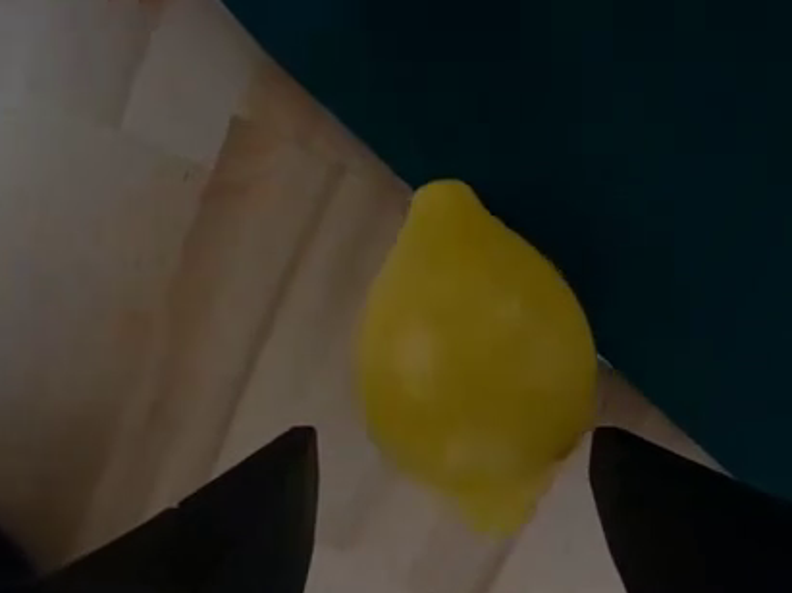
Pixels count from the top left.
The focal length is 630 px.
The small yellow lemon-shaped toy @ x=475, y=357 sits 0.8 in from the gripper's fingertips.
